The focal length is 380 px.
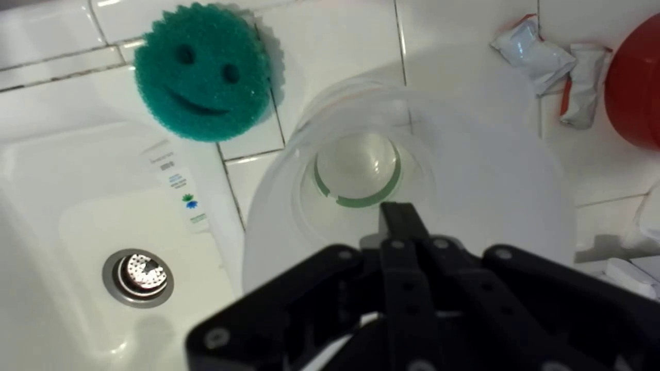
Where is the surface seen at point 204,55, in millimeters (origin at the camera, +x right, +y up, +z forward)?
(-90, 93, 268)

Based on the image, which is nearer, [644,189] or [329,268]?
[329,268]

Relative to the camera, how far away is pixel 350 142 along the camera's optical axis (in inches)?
12.71

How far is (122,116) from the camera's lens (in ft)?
1.062

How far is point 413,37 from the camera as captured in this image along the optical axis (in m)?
0.303

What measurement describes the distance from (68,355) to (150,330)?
0.414 feet

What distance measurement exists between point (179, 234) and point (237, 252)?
24.7cm

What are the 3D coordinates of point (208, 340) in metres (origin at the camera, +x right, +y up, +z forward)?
(-0.028, -0.035, 0.085)

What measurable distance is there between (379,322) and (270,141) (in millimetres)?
254

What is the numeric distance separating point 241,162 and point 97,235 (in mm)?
374

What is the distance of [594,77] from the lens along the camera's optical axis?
1.019 ft

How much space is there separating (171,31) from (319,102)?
0.121 metres

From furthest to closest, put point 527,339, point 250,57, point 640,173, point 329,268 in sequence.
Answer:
1. point 640,173
2. point 250,57
3. point 329,268
4. point 527,339

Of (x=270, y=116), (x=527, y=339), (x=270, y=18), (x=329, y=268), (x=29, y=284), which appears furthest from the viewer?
(x=29, y=284)

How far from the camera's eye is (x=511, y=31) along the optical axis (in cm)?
29.7

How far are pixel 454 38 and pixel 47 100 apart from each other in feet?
1.108

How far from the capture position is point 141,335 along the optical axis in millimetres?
637

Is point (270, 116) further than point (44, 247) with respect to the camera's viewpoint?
No

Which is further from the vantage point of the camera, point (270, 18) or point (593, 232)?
point (593, 232)

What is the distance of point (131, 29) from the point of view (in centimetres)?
29.7

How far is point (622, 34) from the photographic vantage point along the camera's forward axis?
306 mm

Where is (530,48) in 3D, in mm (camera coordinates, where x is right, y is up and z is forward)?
(158, 109, 300)

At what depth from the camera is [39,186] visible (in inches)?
21.16
